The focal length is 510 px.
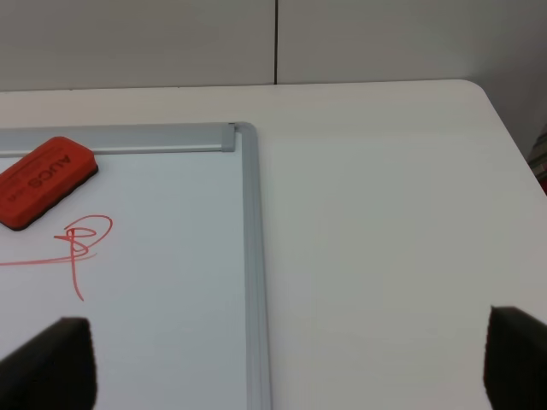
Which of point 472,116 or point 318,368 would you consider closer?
point 318,368

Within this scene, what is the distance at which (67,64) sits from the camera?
62.2cm

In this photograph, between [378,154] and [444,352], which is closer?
[444,352]

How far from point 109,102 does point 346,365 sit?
42.7 cm

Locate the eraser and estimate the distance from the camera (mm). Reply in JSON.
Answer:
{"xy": [48, 181], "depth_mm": 507}

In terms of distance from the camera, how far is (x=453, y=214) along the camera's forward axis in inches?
19.66

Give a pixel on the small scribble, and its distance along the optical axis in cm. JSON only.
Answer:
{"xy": [85, 239], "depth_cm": 48.1}

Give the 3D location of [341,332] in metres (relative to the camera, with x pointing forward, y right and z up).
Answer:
(0.413, 0.056, -0.099)

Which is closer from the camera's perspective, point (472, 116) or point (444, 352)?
point (444, 352)

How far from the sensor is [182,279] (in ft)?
1.469

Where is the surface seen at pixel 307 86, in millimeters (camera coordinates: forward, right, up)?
(653, 45, 154)

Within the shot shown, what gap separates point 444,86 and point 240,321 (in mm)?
413

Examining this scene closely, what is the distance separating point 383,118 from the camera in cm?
60.5

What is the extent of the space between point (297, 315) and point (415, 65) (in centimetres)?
38.0

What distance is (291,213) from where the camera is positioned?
503mm

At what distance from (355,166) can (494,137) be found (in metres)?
0.166

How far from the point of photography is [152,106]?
0.624 m

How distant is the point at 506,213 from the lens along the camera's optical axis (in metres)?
0.501

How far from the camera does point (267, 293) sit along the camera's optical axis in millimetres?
439
